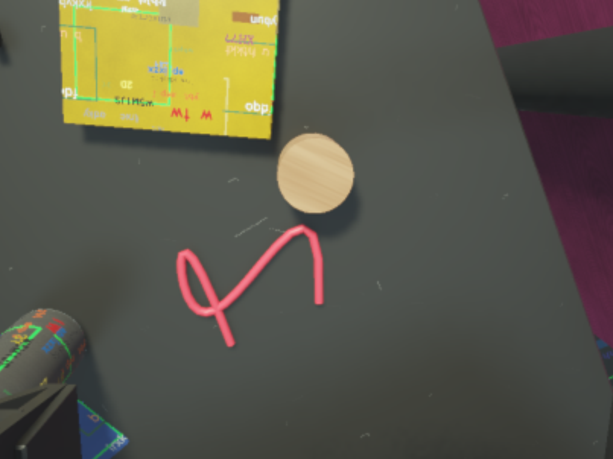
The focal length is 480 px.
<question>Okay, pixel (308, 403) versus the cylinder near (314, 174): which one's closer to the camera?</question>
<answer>the cylinder near (314, 174)</answer>
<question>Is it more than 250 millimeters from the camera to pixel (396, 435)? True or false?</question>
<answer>true</answer>
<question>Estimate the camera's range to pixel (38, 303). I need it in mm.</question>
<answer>roughly 348 millimeters</answer>
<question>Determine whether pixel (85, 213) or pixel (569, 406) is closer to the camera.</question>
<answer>pixel (85, 213)</answer>
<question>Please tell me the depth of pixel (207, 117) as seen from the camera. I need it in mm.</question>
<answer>roughly 299 millimeters</answer>
